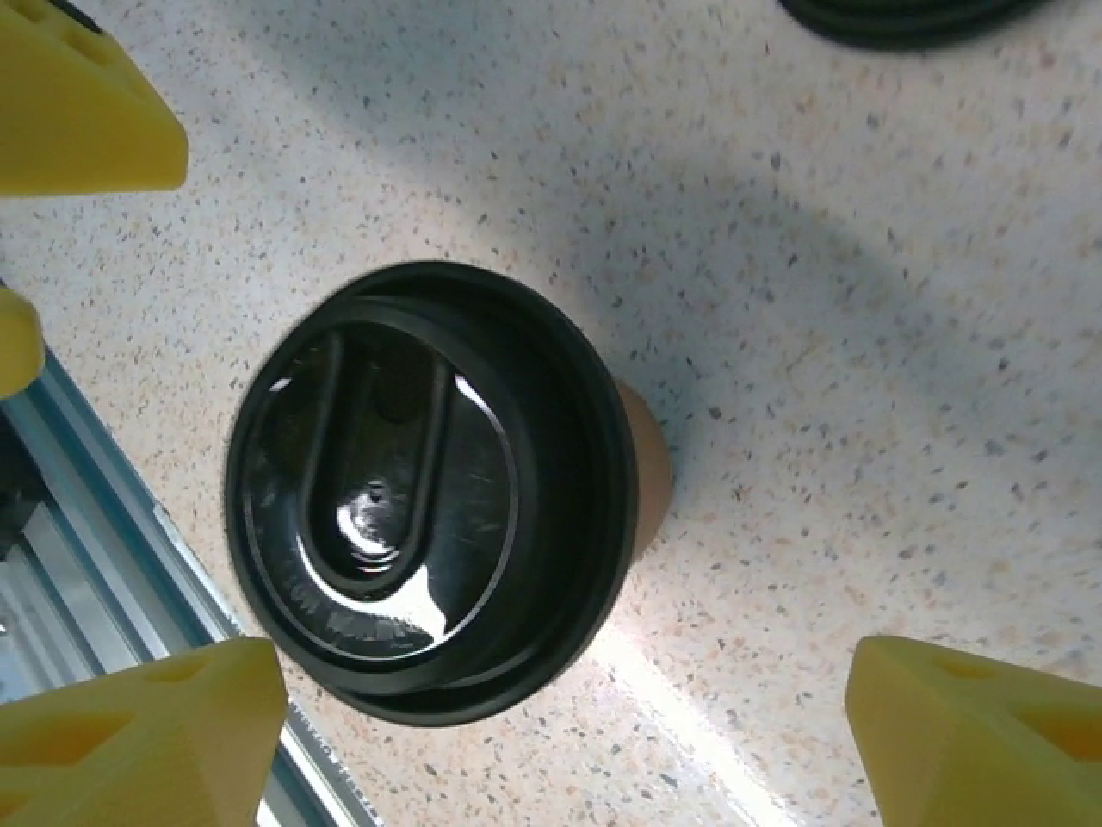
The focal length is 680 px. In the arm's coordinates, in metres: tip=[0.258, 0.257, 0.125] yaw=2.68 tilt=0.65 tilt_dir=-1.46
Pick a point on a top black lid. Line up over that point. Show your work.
Top black lid: at (431, 472)
Going straight down, the gripper lands at: (709, 563)
Error right in the picture ≈ -0.029 m
Error up in the picture ≈ 0.028 m
Picture right, in the arm's axes = (cos(yaw), sin(yaw)) = (cos(2.68), sin(2.68)) = (-0.895, 0.445)
Picture up, in the arm's axes = (-sin(yaw), cos(yaw)) = (-0.445, -0.895)
Move = error right × picture right + error up × picture up = -0.029 × (-0.895, 0.445) + 0.028 × (-0.445, -0.895) = (0.013, -0.038) m
Goal = tip + move = (0.258, 0.257) + (0.013, -0.038) = (0.271, 0.219) m
Length of the move = √(0.013² + (-0.038)²) = 0.040 m
Lined up before moving (within 0.02 m)? 0.040 ≥ 0.02, so no
